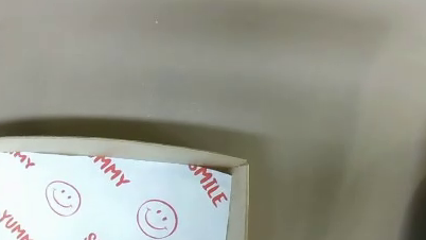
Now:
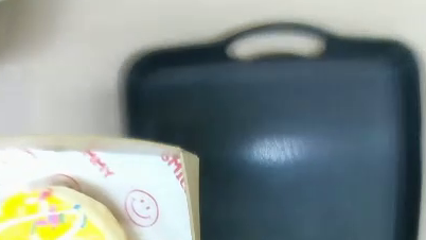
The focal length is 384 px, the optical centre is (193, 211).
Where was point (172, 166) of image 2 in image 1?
moved
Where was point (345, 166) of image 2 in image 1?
out of view
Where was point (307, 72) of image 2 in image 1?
out of view
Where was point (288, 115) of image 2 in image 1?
out of view
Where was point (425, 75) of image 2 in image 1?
out of view
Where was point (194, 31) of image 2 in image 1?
out of view
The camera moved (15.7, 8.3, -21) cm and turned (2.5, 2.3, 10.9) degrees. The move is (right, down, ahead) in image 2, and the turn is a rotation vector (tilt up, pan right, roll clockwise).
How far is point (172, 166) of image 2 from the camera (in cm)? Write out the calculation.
In image 1: it moved, so can't triangulate
Estimated depth ≈ 14.9 cm
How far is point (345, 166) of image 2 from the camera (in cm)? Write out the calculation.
In image 1: out of view, so can't triangulate
Estimated depth ≈ 35.4 cm
